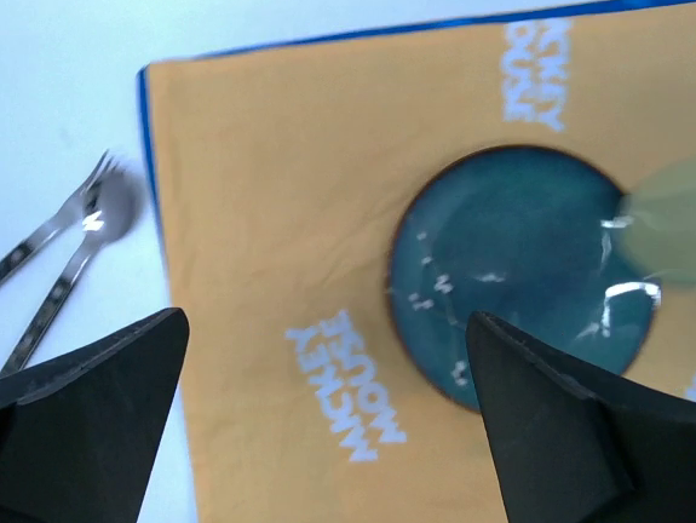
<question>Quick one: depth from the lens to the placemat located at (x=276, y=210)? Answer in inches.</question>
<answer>15.0 inches</answer>
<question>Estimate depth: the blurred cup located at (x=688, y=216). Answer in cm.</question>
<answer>39.1 centimeters</answer>
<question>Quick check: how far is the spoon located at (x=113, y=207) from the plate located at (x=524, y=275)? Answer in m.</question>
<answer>0.334 meters</answer>
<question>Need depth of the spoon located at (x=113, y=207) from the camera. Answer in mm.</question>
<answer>374 millimeters</answer>
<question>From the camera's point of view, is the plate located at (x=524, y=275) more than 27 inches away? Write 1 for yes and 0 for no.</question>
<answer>0</answer>
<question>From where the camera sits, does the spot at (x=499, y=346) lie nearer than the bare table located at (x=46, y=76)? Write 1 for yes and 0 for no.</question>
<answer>1</answer>
